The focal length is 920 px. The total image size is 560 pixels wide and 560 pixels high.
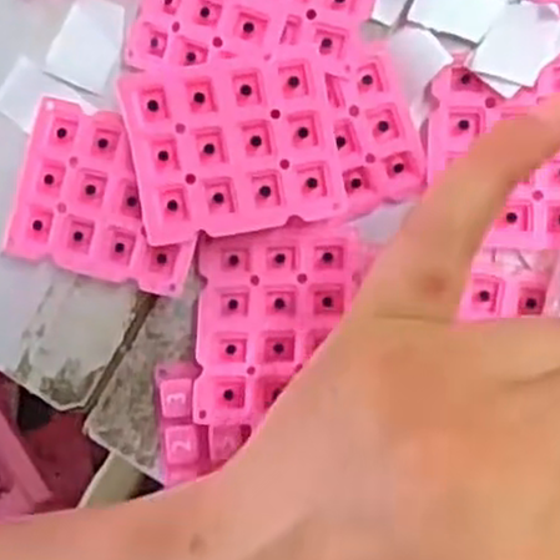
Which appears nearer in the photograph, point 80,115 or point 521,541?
point 521,541

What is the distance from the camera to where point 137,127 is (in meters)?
0.269

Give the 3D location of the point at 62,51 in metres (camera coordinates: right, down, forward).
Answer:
(-0.070, -0.073, 0.291)

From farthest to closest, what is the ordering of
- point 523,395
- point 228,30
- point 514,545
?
point 228,30, point 523,395, point 514,545

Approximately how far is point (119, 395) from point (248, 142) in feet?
0.321

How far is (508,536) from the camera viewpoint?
0.510 ft

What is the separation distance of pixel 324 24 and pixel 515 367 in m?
0.135

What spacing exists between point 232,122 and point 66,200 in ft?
0.196

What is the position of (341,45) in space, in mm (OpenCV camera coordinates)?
(18, -70, 271)

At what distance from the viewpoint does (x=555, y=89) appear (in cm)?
26.8

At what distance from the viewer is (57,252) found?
288 mm

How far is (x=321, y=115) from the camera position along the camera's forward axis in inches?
10.46

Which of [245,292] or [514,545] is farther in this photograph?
[245,292]

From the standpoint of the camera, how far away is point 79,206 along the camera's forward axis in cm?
28.6

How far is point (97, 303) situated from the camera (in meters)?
0.294

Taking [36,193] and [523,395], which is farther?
[36,193]

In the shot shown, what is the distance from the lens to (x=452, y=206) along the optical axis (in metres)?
0.186

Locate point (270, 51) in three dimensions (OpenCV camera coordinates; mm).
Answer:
(-3, -66, 263)

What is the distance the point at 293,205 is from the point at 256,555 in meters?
0.116

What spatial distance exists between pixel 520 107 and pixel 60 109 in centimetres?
14.1

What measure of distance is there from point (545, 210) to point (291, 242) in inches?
3.05

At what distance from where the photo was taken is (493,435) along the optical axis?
166mm

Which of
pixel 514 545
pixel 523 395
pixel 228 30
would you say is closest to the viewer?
pixel 514 545
